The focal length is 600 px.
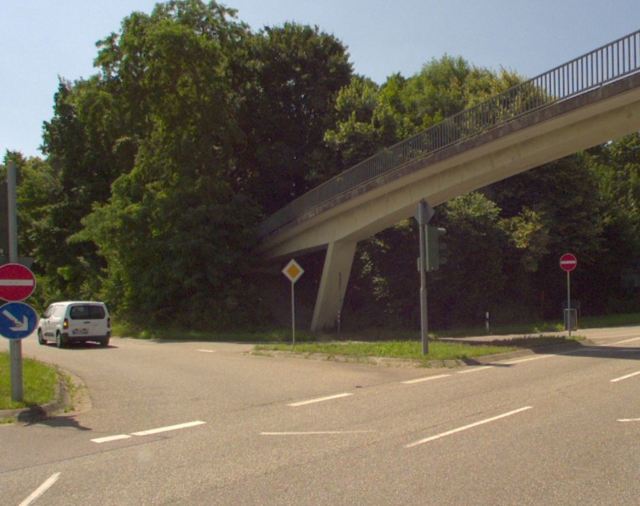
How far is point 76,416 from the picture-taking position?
9516mm

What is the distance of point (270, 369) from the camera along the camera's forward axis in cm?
1520

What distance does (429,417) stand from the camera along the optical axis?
7.82 m

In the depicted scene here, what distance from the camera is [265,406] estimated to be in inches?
382

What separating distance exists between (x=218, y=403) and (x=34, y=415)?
2.66 metres

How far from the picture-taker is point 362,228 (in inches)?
1016

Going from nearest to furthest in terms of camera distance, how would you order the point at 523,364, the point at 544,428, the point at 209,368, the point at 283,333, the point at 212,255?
the point at 544,428 → the point at 523,364 → the point at 209,368 → the point at 283,333 → the point at 212,255

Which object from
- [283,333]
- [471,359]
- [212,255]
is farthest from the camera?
[212,255]

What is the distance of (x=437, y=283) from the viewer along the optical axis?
96.2ft

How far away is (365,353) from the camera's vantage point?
16398 millimetres

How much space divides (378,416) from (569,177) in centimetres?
3034

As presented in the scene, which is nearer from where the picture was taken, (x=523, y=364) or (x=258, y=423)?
(x=258, y=423)

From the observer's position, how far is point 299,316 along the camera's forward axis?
34277mm

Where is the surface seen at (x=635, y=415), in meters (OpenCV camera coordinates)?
(3.99, 2.01, 6.92)

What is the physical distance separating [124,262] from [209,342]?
10.1m

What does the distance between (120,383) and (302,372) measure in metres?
3.89

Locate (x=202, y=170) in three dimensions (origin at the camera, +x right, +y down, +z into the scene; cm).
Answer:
(-630, -452, 3552)

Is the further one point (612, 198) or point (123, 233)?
point (612, 198)

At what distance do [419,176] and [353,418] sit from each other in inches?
568

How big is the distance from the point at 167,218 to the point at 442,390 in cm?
2500

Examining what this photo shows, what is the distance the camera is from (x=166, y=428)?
27.5ft

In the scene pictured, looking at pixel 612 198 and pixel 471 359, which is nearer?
pixel 471 359

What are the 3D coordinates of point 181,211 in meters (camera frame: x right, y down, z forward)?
(-6.80, -2.02, 32.40)
